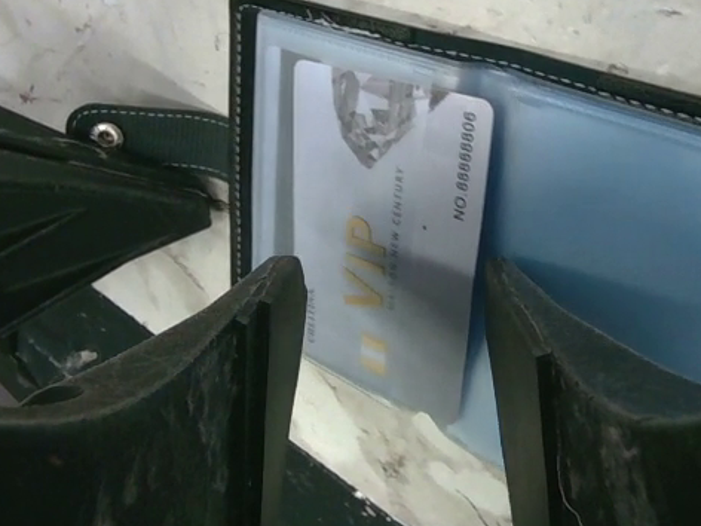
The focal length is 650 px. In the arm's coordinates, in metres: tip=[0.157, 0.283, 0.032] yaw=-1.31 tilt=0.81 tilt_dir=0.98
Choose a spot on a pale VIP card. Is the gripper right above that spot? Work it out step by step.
Pale VIP card: pixel (391, 137)
Spot straight below the gripper: (421, 254)
Error right in the image ≈ -0.008 m
Error up in the image ≈ 0.028 m
Image right, in the arm's axes = (cos(yaw), sin(yaw)) = (cos(-1.31), sin(-1.31)) = (0.258, -0.966)
Image up, in the arm's axes = (-sin(yaw), cos(yaw)) = (0.966, 0.258)
Move = error right × image right + error up × image up = -0.008 × (0.258, -0.966) + 0.028 × (0.966, 0.258) = (0.025, 0.015) m
Goal = tip + move = (0.157, 0.283) + (0.025, 0.015) = (0.182, 0.298) m
Length of the move = √(0.025² + 0.015²) = 0.029 m
Lined up (within 0.02 m)? 0.029 ≥ 0.02, so no
